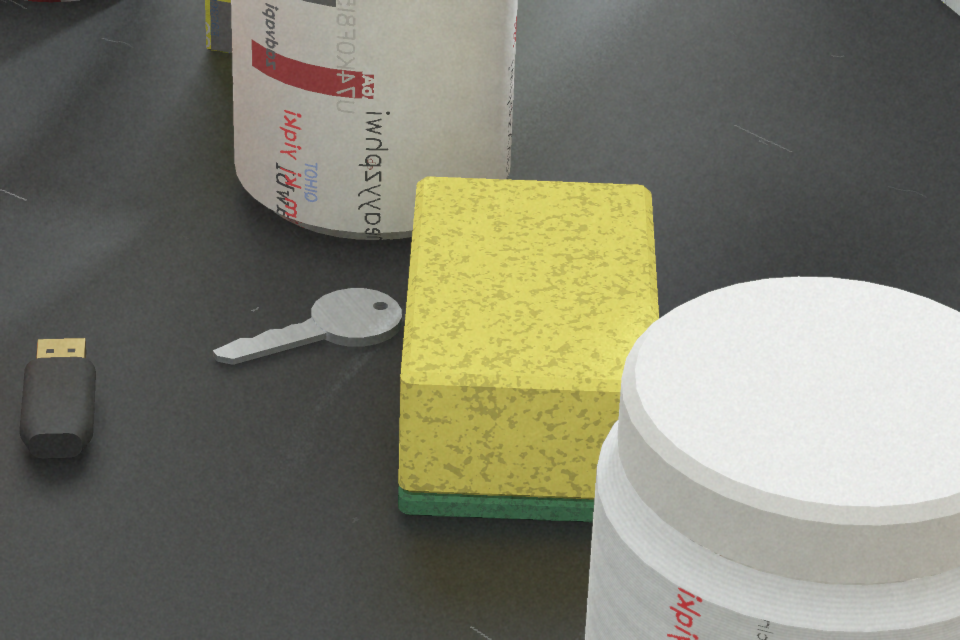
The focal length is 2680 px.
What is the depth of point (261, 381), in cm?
67.6
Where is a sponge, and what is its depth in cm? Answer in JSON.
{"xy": [518, 342], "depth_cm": 62.2}
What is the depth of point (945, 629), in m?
0.409
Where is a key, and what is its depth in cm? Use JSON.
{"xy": [327, 322], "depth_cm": 69.4}
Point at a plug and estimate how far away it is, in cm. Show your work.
Pixel: (58, 399)
Edge pixels: (22, 396), (94, 399)
Size in pixels = sqrt((94 - 22)^2 + (399 - 396)^2) = 72 px
Real size ≈ 1.8 cm
Distance from the camera = focal length * real size / size in pixels = 2680 * 1.8 / 72 = 67.0 cm
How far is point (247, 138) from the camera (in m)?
0.732
